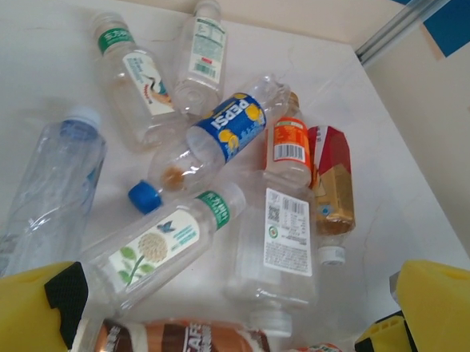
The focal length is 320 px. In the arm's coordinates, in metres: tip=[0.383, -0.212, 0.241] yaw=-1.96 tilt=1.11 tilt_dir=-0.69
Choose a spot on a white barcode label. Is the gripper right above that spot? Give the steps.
White barcode label: at (287, 248)
Going straight down, the gripper lands at: (113, 327)
Gap right in the picture: about 0.153 m
Gap up in the picture: about 0.077 m
Picture right, in the arm's axes = (cos(yaw), sin(yaw)) = (cos(-1.96), sin(-1.96)) = (-0.379, -0.925)
Picture up, in the arm's axes = (-sin(yaw), cos(yaw)) = (0.925, -0.379)
Move = gap right * picture right + gap up * picture up = 0.153 * (-0.379, -0.925) + 0.077 * (0.925, -0.379) = (0.013, -0.171) m
Target = tip + move = (0.383, -0.212) + (0.013, -0.171) = (0.396, -0.383) m
Distance to move = sqrt(0.013^2 + (-0.171)^2) = 0.171 m
Lined up (within 0.02 m)? 0.171 >= 0.02, so no
